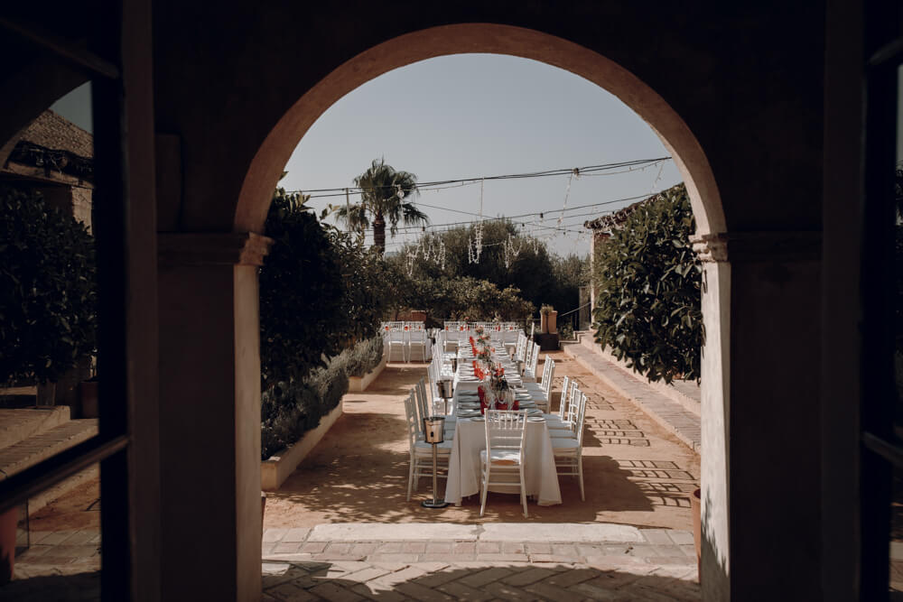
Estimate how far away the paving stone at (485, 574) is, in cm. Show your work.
Edge pixels: (462, 579), (515, 563)
Physical span ~ 38.1 cm
Apparent span = sqrt((515 - 462)**2 + (579 - 563)**2) = 55 px
Focal length ~ 620 px
Distance = focal length * physical span / apparent span = 620 * 38.1 / 55 = 429.5 cm
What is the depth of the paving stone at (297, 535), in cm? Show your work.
Edge pixels: (284, 534), (309, 534)
Physical span ~ 21.3 cm
Apparent span = 309 - 284 = 25 px
Distance = focal length * physical span / apparent span = 620 * 21.3 / 25 = 528.2 cm
